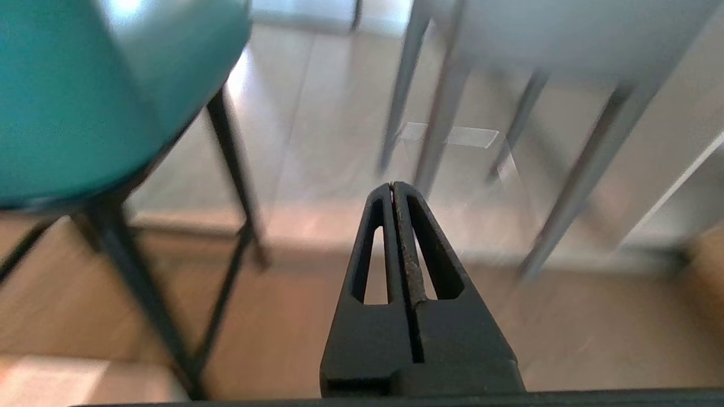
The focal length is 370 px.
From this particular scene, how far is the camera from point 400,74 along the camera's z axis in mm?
1021

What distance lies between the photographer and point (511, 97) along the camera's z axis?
6.032 feet

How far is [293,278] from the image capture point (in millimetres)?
895

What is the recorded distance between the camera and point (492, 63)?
23.41 inches

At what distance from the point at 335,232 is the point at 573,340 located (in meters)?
0.655

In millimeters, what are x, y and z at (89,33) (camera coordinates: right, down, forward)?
(-162, -101, 208)

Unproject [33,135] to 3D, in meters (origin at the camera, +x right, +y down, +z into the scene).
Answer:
(-0.199, -0.042, 0.213)

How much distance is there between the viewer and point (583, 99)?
1221 millimetres

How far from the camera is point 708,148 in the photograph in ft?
2.621

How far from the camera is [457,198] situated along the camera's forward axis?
120.3cm

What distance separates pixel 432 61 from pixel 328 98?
745 millimetres

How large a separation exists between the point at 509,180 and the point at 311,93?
0.903m

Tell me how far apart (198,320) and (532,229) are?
97.4 cm

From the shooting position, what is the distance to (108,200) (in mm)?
293

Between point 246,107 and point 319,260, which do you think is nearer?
point 319,260

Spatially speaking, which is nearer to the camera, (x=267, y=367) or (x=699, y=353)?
(x=267, y=367)

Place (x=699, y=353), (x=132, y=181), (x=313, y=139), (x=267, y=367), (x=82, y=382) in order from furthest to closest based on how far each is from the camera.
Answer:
(x=313, y=139)
(x=699, y=353)
(x=267, y=367)
(x=82, y=382)
(x=132, y=181)

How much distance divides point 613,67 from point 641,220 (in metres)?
0.548

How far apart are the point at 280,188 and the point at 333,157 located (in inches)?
9.67

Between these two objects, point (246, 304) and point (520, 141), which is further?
point (520, 141)

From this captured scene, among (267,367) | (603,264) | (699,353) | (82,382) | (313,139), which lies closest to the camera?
(82,382)

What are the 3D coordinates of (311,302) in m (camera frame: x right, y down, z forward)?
(-0.129, 0.228, 0.852)

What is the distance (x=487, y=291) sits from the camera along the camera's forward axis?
3.101 ft
